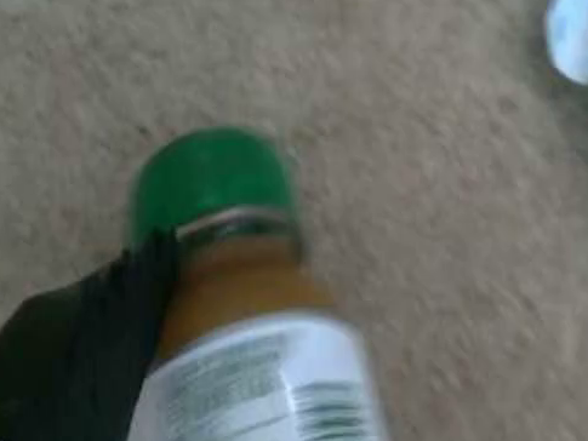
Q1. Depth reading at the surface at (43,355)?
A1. approximately 87 mm

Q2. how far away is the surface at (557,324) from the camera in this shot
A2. approximately 185 mm

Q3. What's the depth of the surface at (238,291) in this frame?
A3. approximately 122 mm

